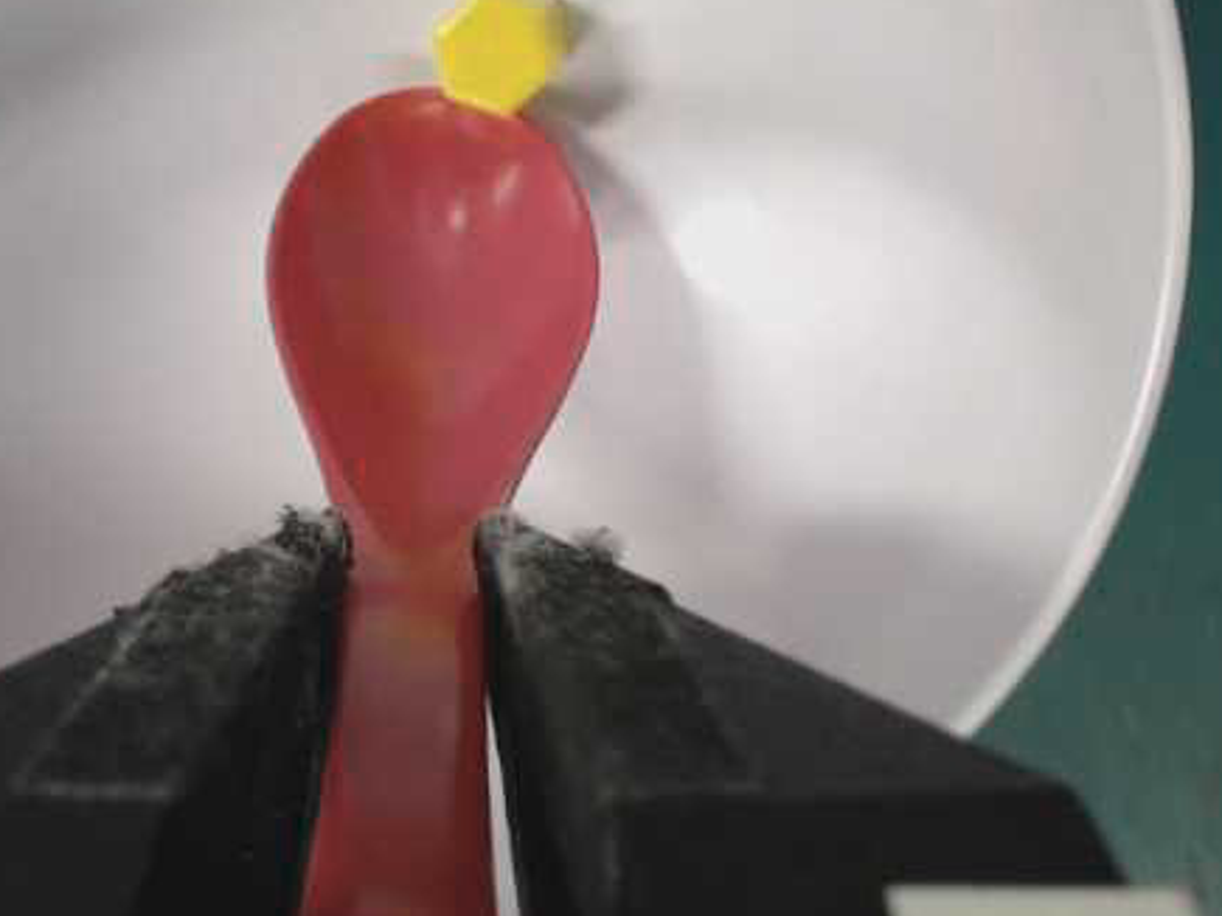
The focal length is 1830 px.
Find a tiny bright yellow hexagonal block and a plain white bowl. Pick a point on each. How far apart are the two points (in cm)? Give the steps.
Tiny bright yellow hexagonal block: pixel (501, 43), depth: about 21.7 cm
Plain white bowl: pixel (9, 49), depth: about 21.8 cm
Offset across the image: about 5.9 cm
Depth offset = 21.8 - 21.7 = 0.1 cm
Distance = sqrt(offset across the image^2 + depth offset^2) = sqrt(5.9^2 + 0.1^2) = 5.9 cm
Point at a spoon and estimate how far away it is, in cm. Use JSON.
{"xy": [394, 372], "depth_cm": 17.5}
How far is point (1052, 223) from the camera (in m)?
0.187
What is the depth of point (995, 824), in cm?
8.1
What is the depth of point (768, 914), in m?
0.077
